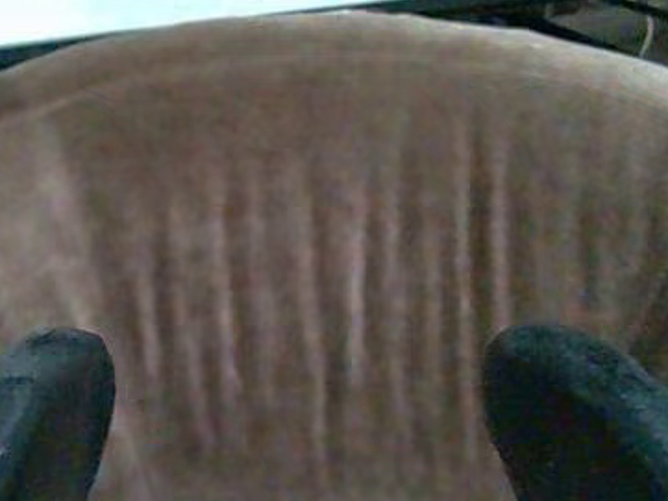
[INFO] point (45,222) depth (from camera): 49.4 cm
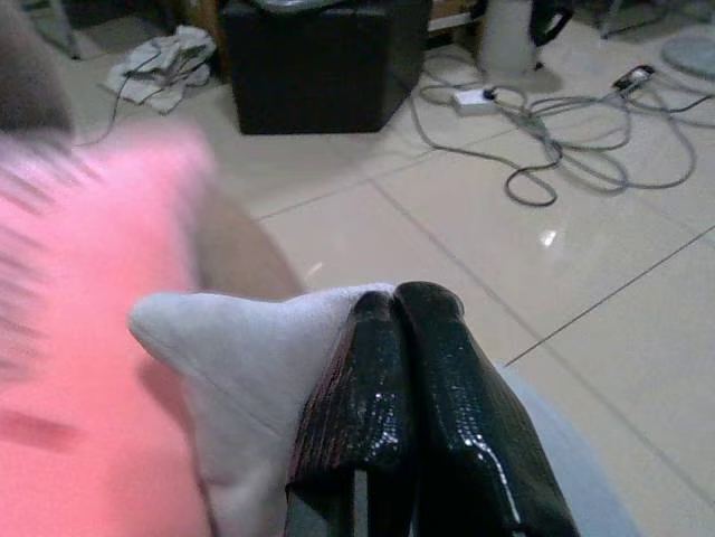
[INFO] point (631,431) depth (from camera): 74.2 cm
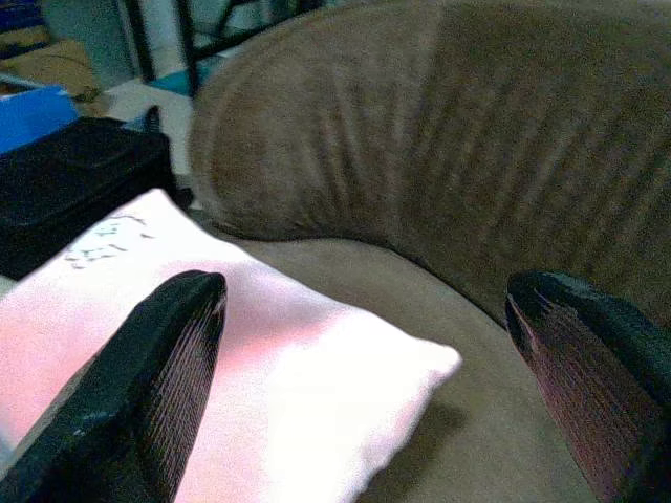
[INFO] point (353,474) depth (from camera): 26.1 cm
